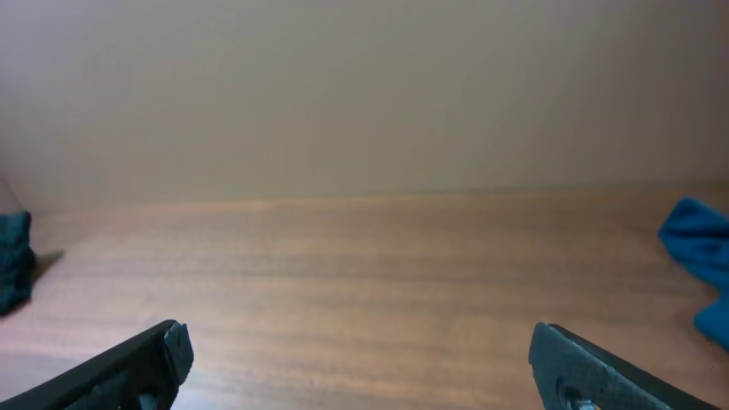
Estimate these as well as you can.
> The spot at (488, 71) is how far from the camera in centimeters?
51.8
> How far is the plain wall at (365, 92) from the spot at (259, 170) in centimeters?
24.6
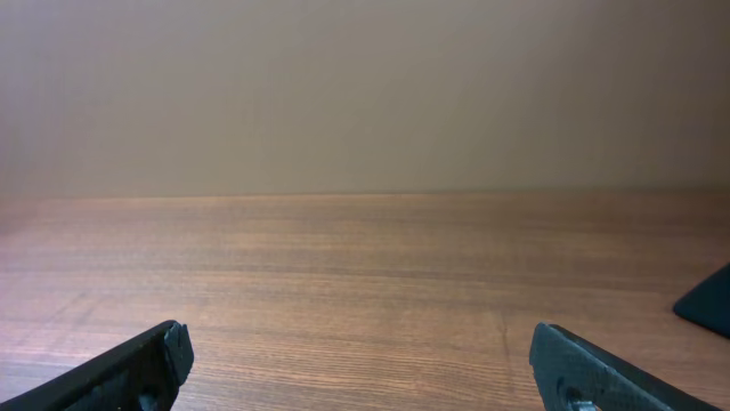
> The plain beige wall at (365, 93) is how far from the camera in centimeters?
56.3
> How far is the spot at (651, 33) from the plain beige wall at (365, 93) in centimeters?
38.5
